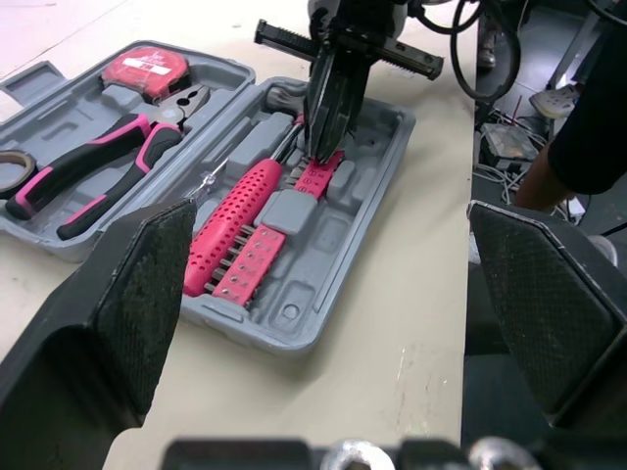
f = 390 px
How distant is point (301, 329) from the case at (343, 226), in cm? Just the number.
7.0
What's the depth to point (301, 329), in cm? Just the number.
16.4
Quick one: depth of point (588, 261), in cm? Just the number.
6.3
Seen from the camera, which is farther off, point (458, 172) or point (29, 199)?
point (458, 172)
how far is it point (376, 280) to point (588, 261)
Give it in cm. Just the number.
13.8
